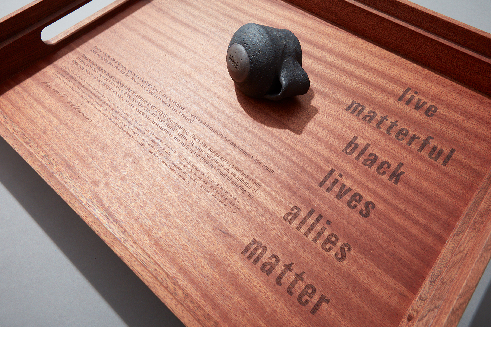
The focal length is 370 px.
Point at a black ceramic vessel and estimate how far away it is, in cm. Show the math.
Location: (267, 62)
Edges: (231, 37), (306, 91)
Apparent size = √((306 − 231)² + (91 − 37)²) = 92 px
Real size ≈ 9.0 cm
Depth = focal length × real size ÷ apparent size = 370 × 9.0 ÷ 92 = 36.2 cm
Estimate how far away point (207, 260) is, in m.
0.321
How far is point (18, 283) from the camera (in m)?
0.397
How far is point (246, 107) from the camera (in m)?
0.402
